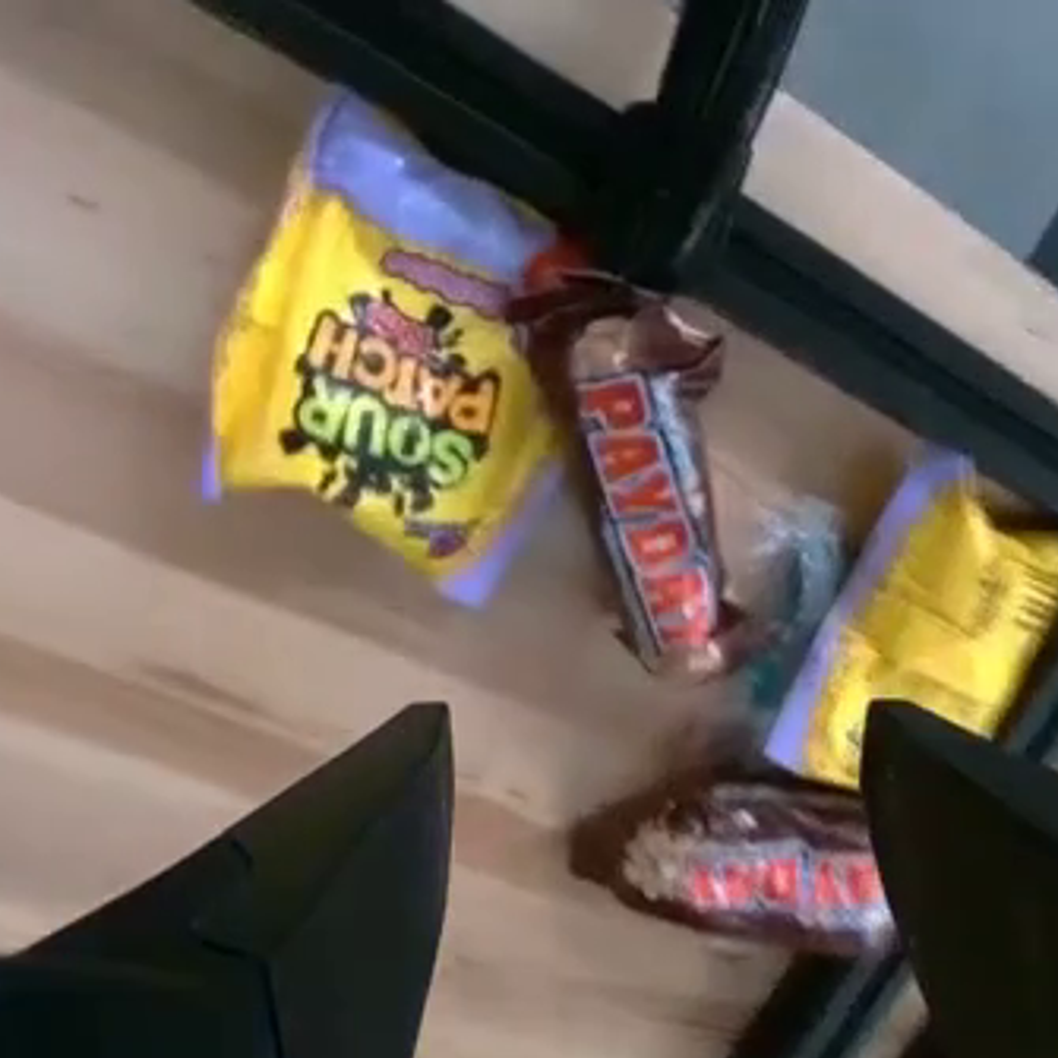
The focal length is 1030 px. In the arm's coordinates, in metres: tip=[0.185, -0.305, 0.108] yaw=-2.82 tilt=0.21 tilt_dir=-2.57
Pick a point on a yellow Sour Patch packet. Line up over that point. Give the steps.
Yellow Sour Patch packet: pixel (377, 399)
Spot straight below the gripper: (521, 500)
Error right in the image ≈ -0.029 m
Error up in the image ≈ 0.023 m
Image right, in the arm's axes = (cos(yaw), sin(yaw)) = (cos(-2.82), sin(-2.82)) = (-0.949, -0.316)
Image up, in the arm's axes = (-sin(yaw), cos(yaw)) = (0.316, -0.949)
Move = error right × image right + error up × image up = -0.029 × (-0.949, -0.316) + 0.023 × (0.316, -0.949) = (0.035, -0.013) m
Target = tip + move = (0.185, -0.305) + (0.035, -0.013) = (0.220, -0.318) m
Distance to move = √(0.035² + (-0.013)²) = 0.037 m
Lined up before the move (within 0.02 m)? 0.037 ≥ 0.02, so no
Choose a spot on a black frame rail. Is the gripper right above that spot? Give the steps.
Black frame rail: pixel (630, 172)
Spot straight below the gripper: (521, 500)
Error right in the image ≈ 0.018 m
Error up in the image ≈ 0.064 m
Image right, in the arm's axes = (cos(yaw), sin(yaw)) = (cos(-2.82), sin(-2.82)) = (-0.949, -0.316)
Image up, in the arm's axes = (-sin(yaw), cos(yaw)) = (0.316, -0.949)
Move = error right × image right + error up × image up = 0.018 × (-0.949, -0.316) + 0.064 × (0.316, -0.949) = (0.003, -0.066) m
Target = tip + move = (0.185, -0.305) + (0.003, -0.066) = (0.188, -0.371) m
Distance to move = √(0.003² + (-0.066)²) = 0.066 m
Lined up (within 0.02 m)? 0.066 ≥ 0.02, so no
